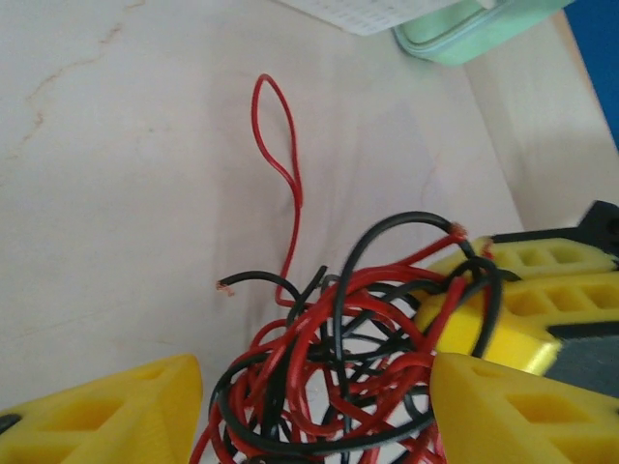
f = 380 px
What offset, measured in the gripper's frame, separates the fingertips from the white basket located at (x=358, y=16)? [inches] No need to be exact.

To get to the white basket: 1 inch right, 4 inches up and 11 inches forward.

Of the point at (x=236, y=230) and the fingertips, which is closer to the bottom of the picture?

The fingertips are nearer the bottom of the picture than the point at (x=236, y=230).

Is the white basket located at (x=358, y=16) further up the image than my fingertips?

Yes.

